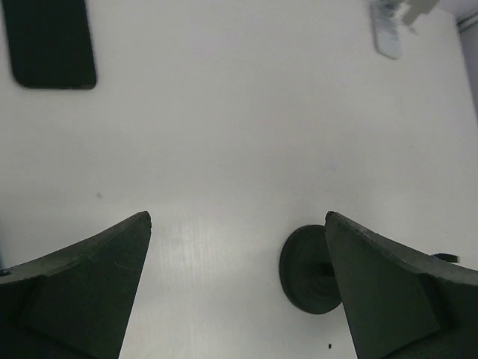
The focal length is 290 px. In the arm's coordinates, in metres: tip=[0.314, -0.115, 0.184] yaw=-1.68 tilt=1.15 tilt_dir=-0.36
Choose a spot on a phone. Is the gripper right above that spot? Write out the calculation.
Phone: at (51, 45)
Where the gripper would land: (158, 230)
Error right in the picture ~ -0.113 m
Error up in the picture ~ 0.174 m
Picture right, in the arm's axes = (cos(yaw), sin(yaw)) = (cos(-1.68), sin(-1.68)) = (-0.109, -0.994)
Picture up, in the arm's axes = (-sin(yaw), cos(yaw)) = (0.994, -0.109)
Move = error right * picture right + error up * picture up = -0.113 * (-0.109, -0.994) + 0.174 * (0.994, -0.109) = (0.185, 0.093) m
Goal = tip + move = (0.314, -0.115) + (0.185, 0.093) = (0.499, -0.022) m
Length of the move = sqrt(0.185**2 + 0.093**2) = 0.207 m
Lined up (within 0.02 m)? 0.207 >= 0.02, so no
